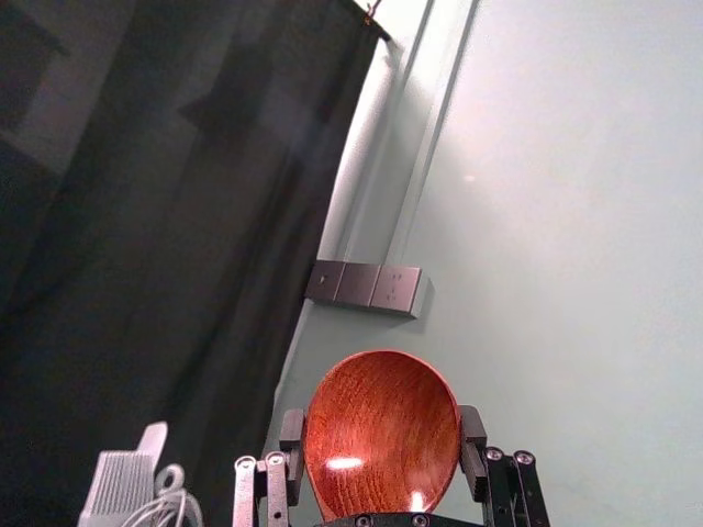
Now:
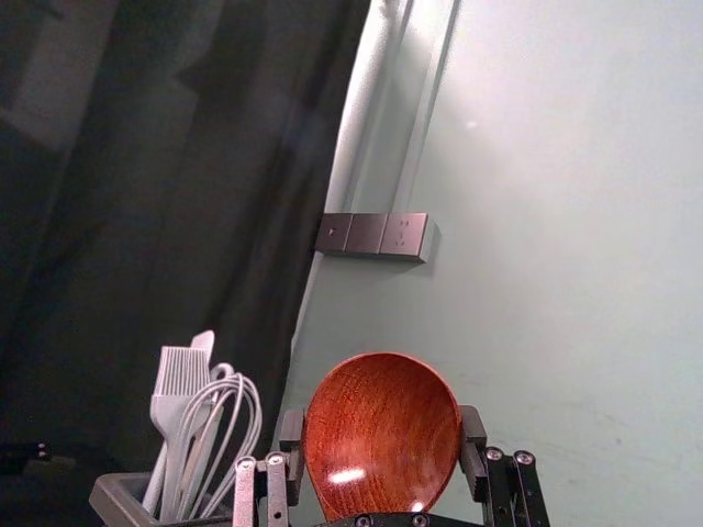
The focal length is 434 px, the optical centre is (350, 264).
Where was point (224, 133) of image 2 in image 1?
[219, 175]
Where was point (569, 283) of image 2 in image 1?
[565, 353]
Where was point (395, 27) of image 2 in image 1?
[398, 77]
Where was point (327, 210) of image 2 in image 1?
[320, 256]
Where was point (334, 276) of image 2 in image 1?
[323, 326]
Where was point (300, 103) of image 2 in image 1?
[298, 148]
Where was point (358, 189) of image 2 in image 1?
[352, 237]
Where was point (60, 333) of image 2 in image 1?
[29, 378]
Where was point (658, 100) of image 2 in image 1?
[657, 169]
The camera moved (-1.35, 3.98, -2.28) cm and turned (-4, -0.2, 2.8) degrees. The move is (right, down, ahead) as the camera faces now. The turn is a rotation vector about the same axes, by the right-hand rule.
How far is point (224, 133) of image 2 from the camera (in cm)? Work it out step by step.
Same point in image 1: (219, 175)
Lens distortion: small
Without the rotation = (219, 175) rotated by (4, 0.2, -2.8) degrees = (214, 150)
Parallax in y = 150 - 133 = 17 px
Pixels from centre = 150 - 264 = -114 px
Depth = (focal length * move down - pixels from centre * move ahead) / parallax = (434 * 3.98 - (-114) * (-2.28)) / 17 = (1727.32 - 259.92) / 17 = 1467.4 / 17 = 86.3 cm
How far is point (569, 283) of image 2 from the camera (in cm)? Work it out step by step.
Same point in image 1: (565, 353)
Lens distortion: small
Without the rotation = (565, 353) rotated by (4, 0.2, -2.8) degrees = (568, 311)
Parallax in y = 311 - 283 = 28 px
Pixels from centre = 311 - 264 = 47 px
Depth = (focal length * move down - pixels from centre * move ahead) / parallax = (434 * 3.98 - 47 * (-2.28)) / 28 = (1727.32 - (-107.16)) / 28 = 1834.48 / 28 = 65.5 cm
